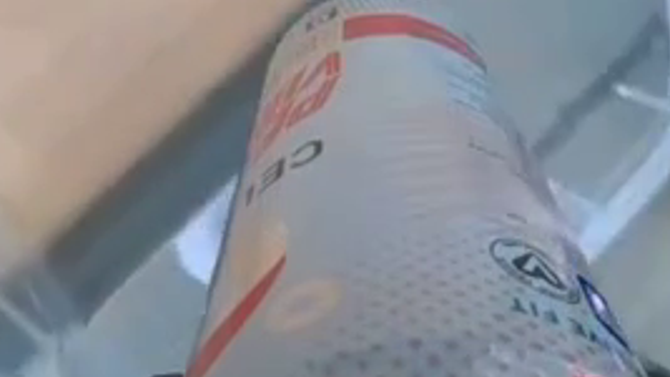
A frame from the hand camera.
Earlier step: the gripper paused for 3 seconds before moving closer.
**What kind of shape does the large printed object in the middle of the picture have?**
a cylinder

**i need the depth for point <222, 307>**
103 mm

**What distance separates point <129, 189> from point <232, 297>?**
204 mm

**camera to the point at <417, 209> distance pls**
103 mm

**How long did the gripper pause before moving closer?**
It paused for 3 seconds.

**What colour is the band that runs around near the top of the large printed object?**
The band is red.

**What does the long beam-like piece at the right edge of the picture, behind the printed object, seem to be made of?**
It seems to be made of metal or plastic, though the blur makes it hard to tell which.

